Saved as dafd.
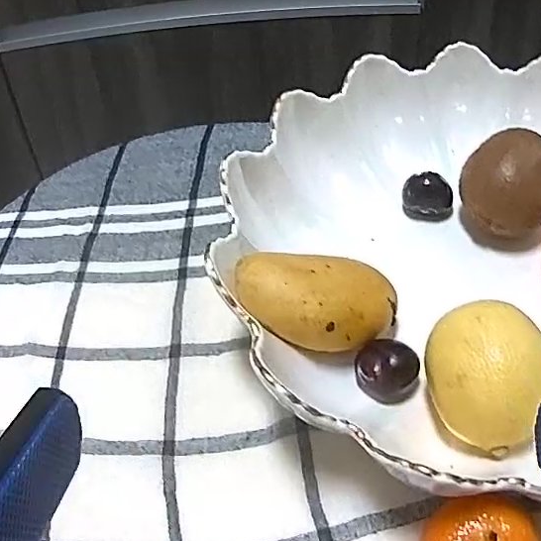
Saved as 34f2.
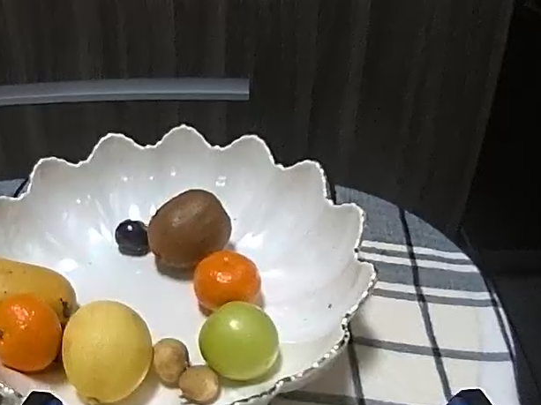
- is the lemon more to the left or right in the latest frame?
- left
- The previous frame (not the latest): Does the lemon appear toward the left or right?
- right
